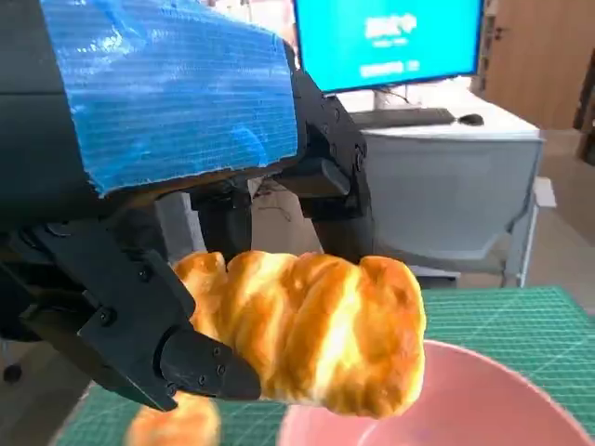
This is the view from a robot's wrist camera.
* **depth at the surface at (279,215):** 2465 millimeters
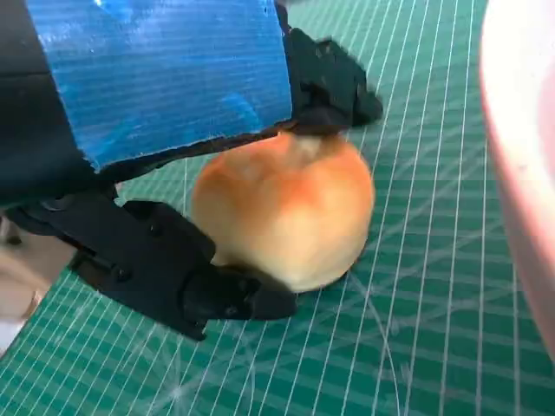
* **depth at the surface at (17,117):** 49 millimeters
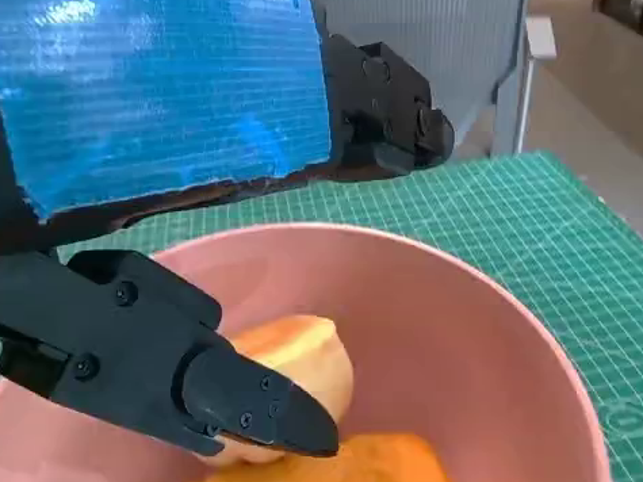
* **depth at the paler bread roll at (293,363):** 203 millimeters
